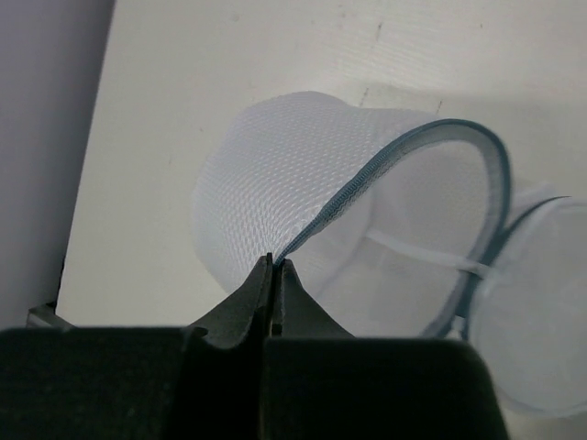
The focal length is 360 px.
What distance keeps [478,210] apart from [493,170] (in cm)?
3.5

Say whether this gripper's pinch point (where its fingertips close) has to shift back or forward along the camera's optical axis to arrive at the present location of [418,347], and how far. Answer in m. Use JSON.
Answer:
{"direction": "back", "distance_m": 0.117}

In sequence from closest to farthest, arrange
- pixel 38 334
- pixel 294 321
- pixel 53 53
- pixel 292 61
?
pixel 38 334 → pixel 294 321 → pixel 292 61 → pixel 53 53

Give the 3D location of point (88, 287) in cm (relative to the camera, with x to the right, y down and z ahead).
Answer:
(-26.0, 8.3, 45.4)

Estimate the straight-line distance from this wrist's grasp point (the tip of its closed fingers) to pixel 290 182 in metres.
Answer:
0.037

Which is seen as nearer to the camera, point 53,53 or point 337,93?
point 337,93

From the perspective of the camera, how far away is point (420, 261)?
32.1cm

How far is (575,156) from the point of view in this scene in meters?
0.272

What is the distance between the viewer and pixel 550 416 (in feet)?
0.939

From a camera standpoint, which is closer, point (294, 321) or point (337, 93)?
point (294, 321)

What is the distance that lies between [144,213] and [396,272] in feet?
0.936

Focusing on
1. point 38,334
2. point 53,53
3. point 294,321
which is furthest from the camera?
point 53,53

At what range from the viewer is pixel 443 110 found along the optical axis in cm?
30.0

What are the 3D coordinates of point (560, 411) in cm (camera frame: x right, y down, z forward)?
(21.4, 15.0, 28.3)

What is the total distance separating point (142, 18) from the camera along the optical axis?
390mm

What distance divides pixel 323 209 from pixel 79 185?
1.341ft

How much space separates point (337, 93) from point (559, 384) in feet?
1.003

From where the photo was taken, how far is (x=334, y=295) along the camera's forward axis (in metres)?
0.343

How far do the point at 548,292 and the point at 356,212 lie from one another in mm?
164

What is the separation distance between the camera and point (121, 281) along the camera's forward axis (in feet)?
1.428

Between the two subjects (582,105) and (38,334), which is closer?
(38,334)

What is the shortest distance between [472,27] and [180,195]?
1.041ft

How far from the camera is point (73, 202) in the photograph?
485mm

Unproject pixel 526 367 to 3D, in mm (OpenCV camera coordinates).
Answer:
(190, 117, 287)

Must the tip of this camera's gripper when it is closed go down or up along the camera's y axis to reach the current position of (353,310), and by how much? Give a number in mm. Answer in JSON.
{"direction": "down", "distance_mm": 66}

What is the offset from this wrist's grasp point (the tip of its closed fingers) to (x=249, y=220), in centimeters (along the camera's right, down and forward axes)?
(-1.2, -1.8, 0.5)

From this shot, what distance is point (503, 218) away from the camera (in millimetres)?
294
